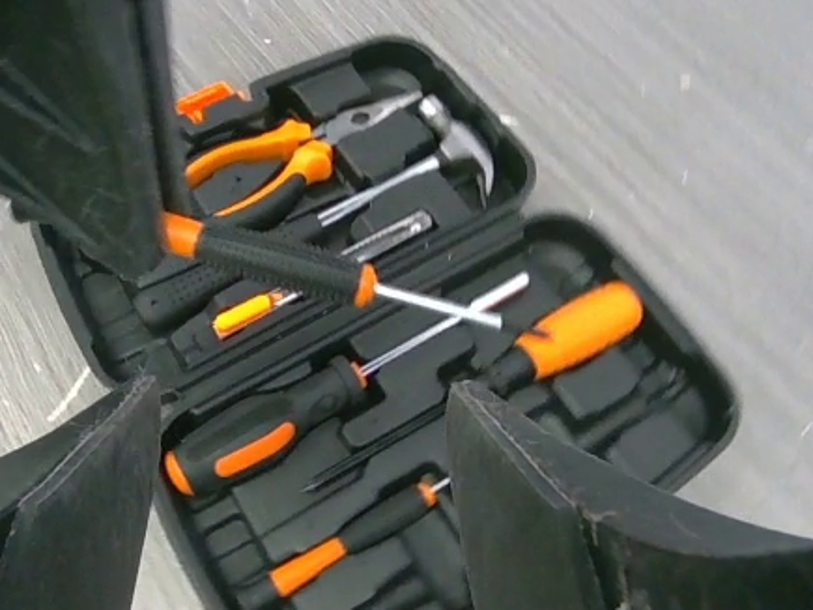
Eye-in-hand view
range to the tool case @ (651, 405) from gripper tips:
25.5 cm.
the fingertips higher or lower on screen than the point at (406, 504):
Higher.
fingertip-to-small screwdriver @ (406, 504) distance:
18.5 cm.
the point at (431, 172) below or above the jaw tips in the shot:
Above.
